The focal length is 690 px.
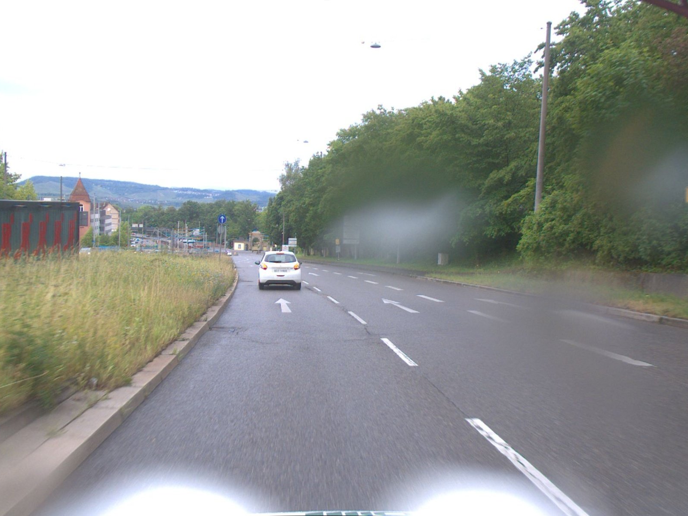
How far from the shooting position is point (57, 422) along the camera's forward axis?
18.4 ft

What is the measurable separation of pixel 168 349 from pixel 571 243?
1895 cm

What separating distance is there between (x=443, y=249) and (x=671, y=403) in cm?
4661

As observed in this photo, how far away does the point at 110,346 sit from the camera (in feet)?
26.0

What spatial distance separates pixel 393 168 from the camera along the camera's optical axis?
5891 centimetres

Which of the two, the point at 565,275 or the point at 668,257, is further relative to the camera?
the point at 565,275

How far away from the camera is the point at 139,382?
750cm

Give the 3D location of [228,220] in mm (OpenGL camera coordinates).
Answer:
(-7774, 2387, -46680)

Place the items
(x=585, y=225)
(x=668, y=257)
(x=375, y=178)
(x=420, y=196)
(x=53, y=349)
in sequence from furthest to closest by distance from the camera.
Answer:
(x=375, y=178)
(x=420, y=196)
(x=585, y=225)
(x=668, y=257)
(x=53, y=349)

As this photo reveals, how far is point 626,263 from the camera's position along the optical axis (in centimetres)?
2232

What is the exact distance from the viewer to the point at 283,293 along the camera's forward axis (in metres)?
25.1

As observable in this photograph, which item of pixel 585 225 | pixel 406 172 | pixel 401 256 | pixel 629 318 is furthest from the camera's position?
pixel 401 256

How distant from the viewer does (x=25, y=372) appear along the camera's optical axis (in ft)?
18.1

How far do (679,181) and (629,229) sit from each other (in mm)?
1860

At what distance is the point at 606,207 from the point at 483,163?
20.2 m

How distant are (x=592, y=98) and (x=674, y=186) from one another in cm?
363

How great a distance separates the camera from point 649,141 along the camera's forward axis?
21.5 metres

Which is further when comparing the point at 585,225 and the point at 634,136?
the point at 585,225

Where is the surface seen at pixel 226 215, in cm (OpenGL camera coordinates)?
(-800, 274, -4693)

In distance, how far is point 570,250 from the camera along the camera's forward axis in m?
25.8

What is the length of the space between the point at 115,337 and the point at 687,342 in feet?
31.3

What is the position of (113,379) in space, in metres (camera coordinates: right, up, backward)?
(-2.36, -1.19, -7.03)
